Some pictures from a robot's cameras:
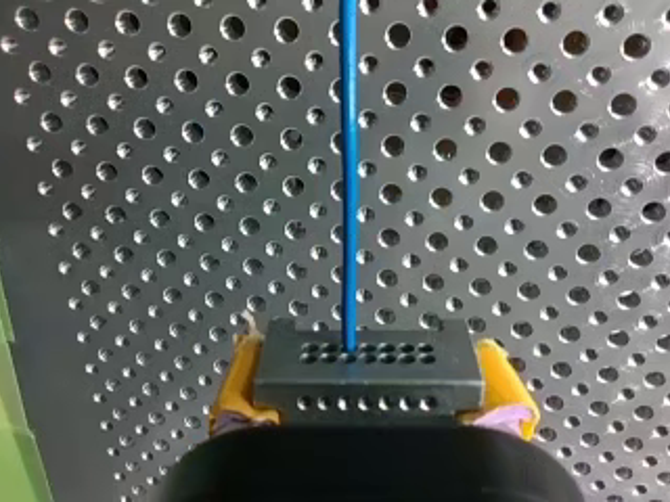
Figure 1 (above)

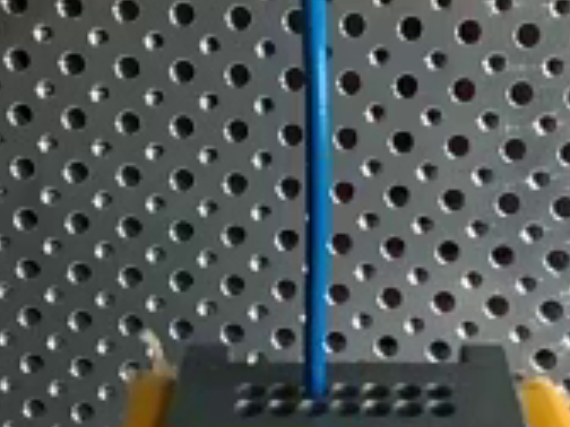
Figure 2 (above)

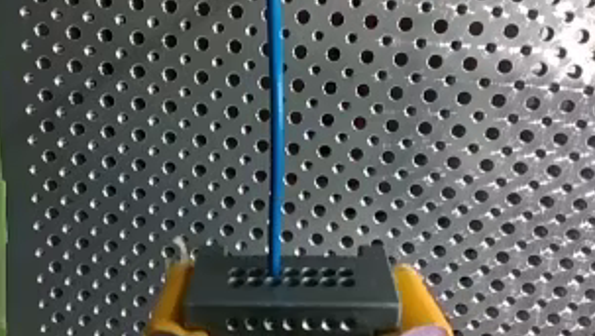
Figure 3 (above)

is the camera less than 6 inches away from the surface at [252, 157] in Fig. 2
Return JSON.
{"result": false}
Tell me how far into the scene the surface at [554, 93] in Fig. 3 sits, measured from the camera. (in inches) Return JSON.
{"result_in": 14.0}
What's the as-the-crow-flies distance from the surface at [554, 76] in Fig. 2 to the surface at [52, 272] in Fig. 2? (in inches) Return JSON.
{"result_in": 7.9}
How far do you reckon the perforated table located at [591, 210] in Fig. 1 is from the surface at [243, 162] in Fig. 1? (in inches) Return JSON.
{"result_in": 5.5}
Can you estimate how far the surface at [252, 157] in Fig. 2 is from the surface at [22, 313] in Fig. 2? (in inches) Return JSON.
{"result_in": 4.4}
